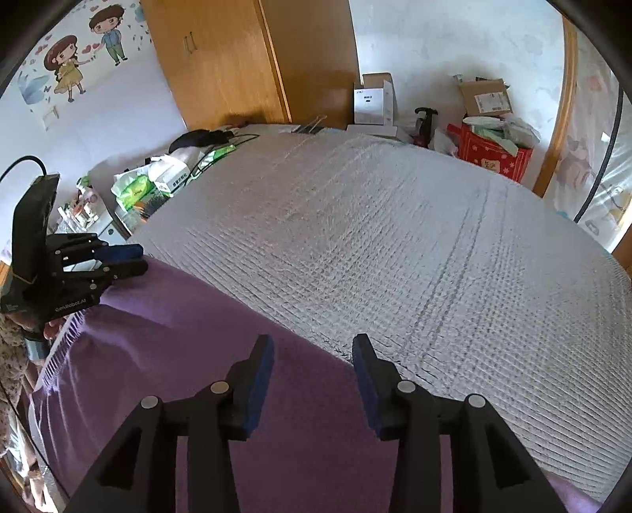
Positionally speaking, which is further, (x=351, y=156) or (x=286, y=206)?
(x=351, y=156)

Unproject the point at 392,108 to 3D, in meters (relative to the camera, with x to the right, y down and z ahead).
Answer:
(0.368, -0.790, 0.891)

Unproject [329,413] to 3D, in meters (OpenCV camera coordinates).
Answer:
(0.008, 0.071, 0.113)

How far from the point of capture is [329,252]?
18.1cm

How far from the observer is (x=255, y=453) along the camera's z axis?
0.10 metres

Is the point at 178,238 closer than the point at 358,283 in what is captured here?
No

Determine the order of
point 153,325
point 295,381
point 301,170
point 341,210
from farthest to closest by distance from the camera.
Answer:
point 301,170
point 341,210
point 153,325
point 295,381

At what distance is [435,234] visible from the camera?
0.17 metres

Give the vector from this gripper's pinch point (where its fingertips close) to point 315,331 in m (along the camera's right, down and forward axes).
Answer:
(0.000, -0.003, 0.018)

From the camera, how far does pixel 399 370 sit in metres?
0.12

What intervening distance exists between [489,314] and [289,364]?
134 mm

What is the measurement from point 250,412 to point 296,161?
27.6cm

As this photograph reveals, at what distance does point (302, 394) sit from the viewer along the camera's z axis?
0.12m

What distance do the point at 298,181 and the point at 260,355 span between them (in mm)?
199

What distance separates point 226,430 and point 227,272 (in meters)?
0.14

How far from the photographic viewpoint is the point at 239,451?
103 millimetres

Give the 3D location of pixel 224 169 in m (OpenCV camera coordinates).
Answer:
(-0.125, -0.151, 0.299)

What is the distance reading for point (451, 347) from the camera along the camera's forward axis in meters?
0.12

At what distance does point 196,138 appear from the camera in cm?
59.2

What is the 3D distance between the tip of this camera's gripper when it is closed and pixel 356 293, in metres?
0.05

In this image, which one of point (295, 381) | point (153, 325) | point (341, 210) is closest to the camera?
point (295, 381)

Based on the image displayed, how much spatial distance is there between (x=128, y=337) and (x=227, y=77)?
962 millimetres

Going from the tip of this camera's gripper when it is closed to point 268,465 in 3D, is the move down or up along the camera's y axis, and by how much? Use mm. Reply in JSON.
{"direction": "down", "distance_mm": 63}

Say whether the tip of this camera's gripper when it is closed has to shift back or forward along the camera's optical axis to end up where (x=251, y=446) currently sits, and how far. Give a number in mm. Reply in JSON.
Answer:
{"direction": "back", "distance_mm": 24}

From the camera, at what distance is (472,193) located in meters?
0.20

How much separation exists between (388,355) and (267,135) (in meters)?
0.37

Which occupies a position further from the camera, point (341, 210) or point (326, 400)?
point (341, 210)
